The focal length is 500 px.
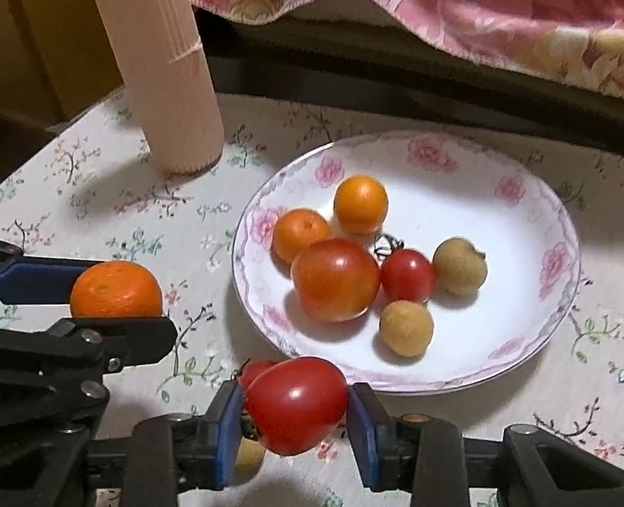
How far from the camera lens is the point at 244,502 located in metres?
0.20

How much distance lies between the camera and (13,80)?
2.309 feet

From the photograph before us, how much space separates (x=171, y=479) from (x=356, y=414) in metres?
0.06

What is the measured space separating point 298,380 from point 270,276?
133 mm

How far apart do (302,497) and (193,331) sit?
110 mm

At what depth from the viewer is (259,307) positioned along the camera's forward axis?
0.24 metres

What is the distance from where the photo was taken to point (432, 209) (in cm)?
29.8

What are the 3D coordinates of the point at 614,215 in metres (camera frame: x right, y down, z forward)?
(0.188, -0.025, 0.269)

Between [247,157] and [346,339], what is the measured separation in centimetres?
18.3

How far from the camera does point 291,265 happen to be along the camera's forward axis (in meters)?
0.25

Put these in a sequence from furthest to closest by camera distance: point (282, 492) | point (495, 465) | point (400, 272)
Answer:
1. point (400, 272)
2. point (282, 492)
3. point (495, 465)

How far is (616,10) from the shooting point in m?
0.22

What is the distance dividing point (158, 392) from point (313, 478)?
3.64 inches

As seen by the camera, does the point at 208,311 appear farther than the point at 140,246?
No

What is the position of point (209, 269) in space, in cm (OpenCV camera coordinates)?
(-6.1, 0.9, 29.7)

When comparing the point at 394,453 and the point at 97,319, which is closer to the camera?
the point at 394,453

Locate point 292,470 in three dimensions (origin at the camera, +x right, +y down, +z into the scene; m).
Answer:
(-0.008, 0.097, 0.208)

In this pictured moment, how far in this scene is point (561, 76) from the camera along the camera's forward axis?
0.768ft

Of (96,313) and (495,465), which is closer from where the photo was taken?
(495,465)

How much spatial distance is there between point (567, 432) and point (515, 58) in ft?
0.64

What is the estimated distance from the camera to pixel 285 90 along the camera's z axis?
0.37 meters

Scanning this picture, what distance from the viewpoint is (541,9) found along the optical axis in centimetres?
24.0

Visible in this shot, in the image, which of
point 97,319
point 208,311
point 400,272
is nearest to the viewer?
point 97,319
